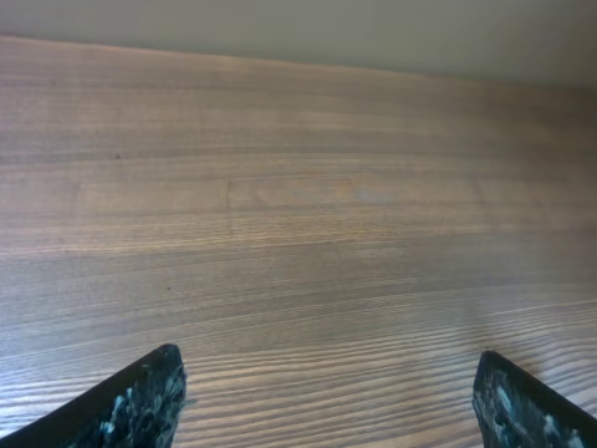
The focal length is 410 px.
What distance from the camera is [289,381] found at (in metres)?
0.380

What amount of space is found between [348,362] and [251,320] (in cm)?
10.6

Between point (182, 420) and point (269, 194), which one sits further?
point (269, 194)

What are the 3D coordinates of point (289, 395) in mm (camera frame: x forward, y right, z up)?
(373, -8, -158)

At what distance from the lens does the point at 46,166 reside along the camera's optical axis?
18.93 inches

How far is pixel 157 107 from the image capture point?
574 mm

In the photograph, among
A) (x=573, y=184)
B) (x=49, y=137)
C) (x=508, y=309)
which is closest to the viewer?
(x=508, y=309)

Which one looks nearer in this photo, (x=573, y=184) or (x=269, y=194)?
(x=269, y=194)

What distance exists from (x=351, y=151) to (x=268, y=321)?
0.297m

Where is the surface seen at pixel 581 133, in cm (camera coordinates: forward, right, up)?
(76.8, 57.7, 18.4)

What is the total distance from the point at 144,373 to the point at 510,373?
72mm

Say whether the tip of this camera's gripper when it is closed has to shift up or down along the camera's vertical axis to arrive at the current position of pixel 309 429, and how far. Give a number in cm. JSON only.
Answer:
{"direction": "down", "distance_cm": 14.9}

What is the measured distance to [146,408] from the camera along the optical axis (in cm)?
8.1

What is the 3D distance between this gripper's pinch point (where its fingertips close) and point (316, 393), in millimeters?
309

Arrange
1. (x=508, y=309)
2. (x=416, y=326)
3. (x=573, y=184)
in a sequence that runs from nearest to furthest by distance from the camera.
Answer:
(x=416, y=326) → (x=508, y=309) → (x=573, y=184)

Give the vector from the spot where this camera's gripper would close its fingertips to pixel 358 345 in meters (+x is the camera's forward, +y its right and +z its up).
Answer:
(0.319, 0.055, -0.092)

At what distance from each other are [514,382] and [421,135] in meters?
0.627

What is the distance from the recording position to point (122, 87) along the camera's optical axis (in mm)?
585

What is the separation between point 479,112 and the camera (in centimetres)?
73.3

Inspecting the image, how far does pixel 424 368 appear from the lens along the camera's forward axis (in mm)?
411

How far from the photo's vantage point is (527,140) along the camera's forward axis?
711 millimetres

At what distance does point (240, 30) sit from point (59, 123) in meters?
0.313

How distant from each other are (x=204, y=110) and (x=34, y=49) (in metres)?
0.251

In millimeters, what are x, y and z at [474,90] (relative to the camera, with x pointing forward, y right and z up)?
(780, 354, 269)

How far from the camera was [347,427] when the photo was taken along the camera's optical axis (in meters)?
0.364

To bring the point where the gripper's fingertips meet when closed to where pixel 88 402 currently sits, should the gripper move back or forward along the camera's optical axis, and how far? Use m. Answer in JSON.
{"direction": "back", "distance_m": 0.027}

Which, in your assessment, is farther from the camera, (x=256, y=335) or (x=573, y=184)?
(x=573, y=184)
